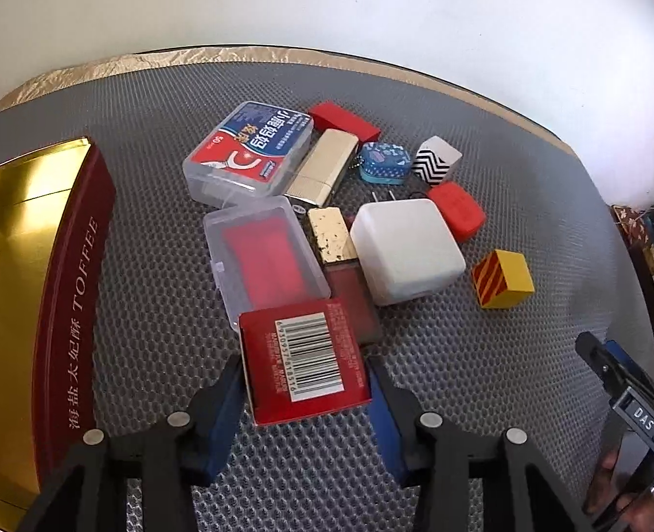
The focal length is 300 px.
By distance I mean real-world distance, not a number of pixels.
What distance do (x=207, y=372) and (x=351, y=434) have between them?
80 mm

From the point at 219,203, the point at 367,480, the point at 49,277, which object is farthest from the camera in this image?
the point at 219,203

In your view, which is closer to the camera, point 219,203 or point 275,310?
point 275,310

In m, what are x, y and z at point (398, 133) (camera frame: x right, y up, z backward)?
(0.071, 0.130, -0.268)

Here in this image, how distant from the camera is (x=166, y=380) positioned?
13.1 cm

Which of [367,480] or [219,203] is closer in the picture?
[367,480]

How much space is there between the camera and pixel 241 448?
4.75 inches

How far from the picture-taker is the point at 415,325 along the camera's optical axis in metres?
0.172

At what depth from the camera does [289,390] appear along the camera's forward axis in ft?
0.332

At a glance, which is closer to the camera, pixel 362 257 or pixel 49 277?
pixel 49 277

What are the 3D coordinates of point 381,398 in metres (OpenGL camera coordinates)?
(0.019, -0.044, -0.091)

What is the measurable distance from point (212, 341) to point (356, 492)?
0.363 feet

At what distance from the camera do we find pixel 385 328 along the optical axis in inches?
6.55

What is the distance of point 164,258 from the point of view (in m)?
0.161

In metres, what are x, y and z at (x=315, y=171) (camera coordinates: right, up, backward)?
(-0.007, 0.063, -0.192)

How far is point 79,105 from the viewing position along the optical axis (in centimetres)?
22.9

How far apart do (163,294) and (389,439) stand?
0.139 meters

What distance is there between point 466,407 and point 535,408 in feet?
0.229

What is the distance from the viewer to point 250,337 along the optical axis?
10.9cm

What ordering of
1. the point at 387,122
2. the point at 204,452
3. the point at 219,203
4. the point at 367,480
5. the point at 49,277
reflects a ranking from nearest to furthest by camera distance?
the point at 204,452, the point at 49,277, the point at 367,480, the point at 219,203, the point at 387,122

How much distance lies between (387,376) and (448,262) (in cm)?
7.4

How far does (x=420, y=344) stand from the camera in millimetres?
166

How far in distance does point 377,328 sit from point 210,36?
1.556ft
